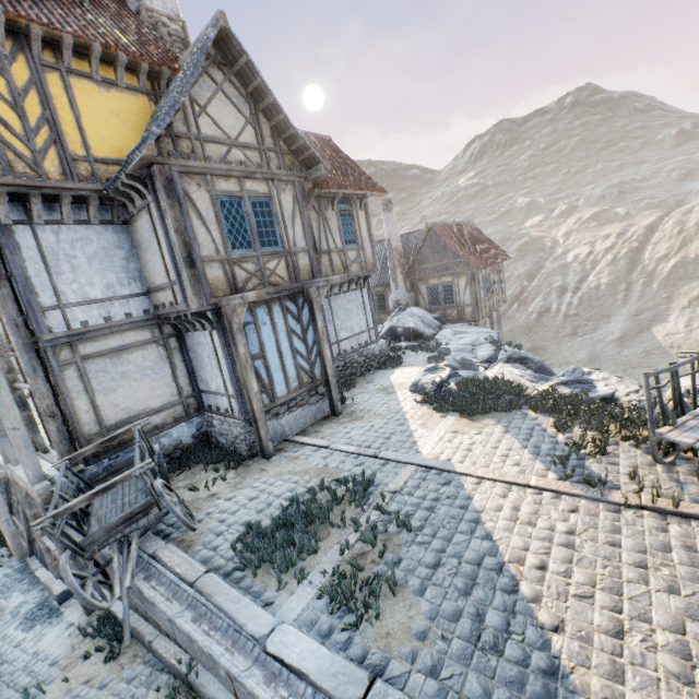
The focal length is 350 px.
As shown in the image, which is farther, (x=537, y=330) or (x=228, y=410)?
(x=537, y=330)

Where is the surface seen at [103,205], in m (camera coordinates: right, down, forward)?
(-5.93, -3.46, 8.42)

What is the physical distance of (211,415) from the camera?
990 centimetres

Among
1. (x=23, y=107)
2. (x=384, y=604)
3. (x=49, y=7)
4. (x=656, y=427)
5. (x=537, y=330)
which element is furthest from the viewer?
(x=537, y=330)

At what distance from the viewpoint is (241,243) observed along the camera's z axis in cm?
862

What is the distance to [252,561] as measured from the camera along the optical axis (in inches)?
213

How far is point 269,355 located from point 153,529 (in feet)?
14.9

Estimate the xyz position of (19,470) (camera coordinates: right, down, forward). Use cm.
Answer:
(-802, 293, 848)

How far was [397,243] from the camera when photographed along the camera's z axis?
21641mm

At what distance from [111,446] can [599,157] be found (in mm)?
105451

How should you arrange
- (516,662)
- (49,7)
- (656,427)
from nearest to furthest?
1. (516,662)
2. (656,427)
3. (49,7)

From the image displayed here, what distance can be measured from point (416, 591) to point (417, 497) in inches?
73.8

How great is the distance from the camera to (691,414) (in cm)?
564

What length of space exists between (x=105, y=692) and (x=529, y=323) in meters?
44.1

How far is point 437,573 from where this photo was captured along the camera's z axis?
4680 millimetres

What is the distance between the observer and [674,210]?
1885 inches

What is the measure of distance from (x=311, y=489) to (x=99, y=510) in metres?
4.12

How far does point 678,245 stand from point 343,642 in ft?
174

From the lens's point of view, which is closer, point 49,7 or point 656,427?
point 656,427

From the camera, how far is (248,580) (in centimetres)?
519

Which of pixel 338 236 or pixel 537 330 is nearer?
pixel 338 236

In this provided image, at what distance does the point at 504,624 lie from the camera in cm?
390

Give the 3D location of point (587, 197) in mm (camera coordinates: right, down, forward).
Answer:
(42077, -26987, 61906)
